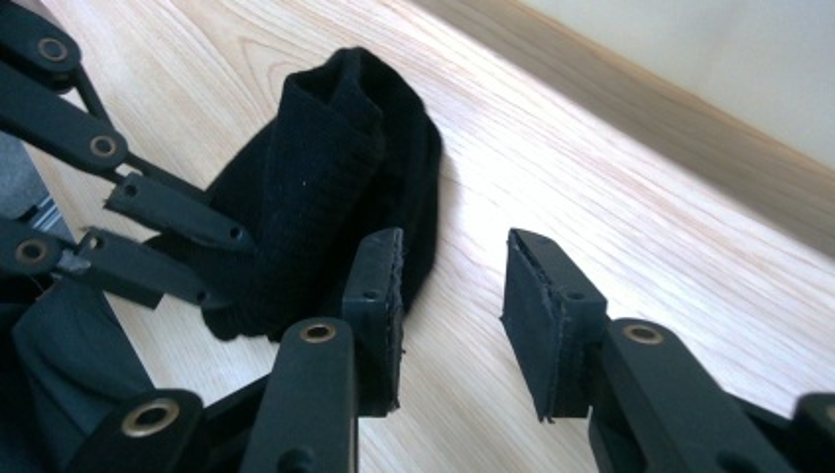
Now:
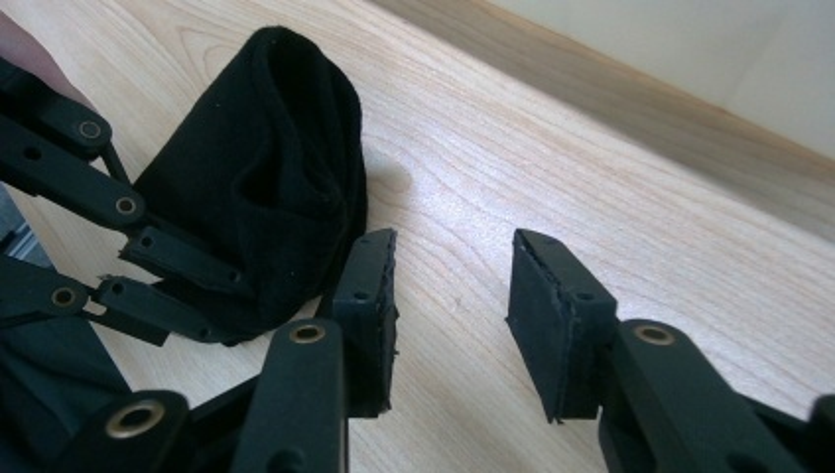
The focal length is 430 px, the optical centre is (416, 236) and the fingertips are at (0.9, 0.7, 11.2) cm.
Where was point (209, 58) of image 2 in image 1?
[274, 75]
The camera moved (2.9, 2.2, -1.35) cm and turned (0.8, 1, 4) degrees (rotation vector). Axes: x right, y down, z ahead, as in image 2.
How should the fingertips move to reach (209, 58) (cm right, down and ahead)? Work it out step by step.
Same point in image 1: (274, 75)
Lens distortion: small
With the camera's turn undone = (274, 75) rotated by (-0.8, -1, -4) degrees = (256, 91)
Shift in x = 256 - 209 = 47 px
Pixels from centre = 256 - 416 = -160 px
Depth = (focal length * move right - pixels from centre * move ahead) / shift = (430 * 2.9 - (-160) * (-1.35)) / 47 = (1247 - 216) / 47 = 1031 / 47 = 21.9 cm
Right of the camera ~ -10.7 cm
Down from the camera ~ -9.2 cm
From the fingertips = (right, down, depth) - fingertips = (-10.7, -9.2, 21.9) - (0.9, 0.7, 11.2) = (-11.6, -9.9, 10.7) cm
Would closing now pinch that exact spot? no
